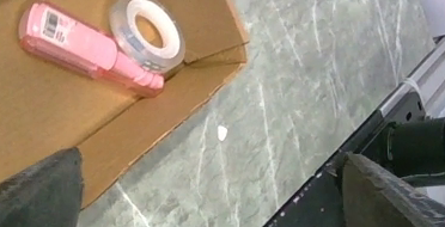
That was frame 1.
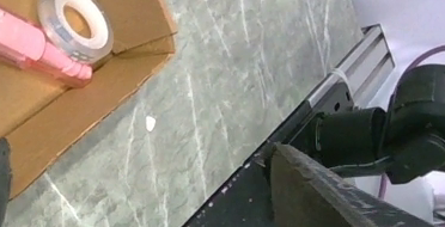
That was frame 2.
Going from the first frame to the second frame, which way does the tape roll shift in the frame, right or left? left
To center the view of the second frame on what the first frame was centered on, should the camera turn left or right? left
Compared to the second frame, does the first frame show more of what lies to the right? no
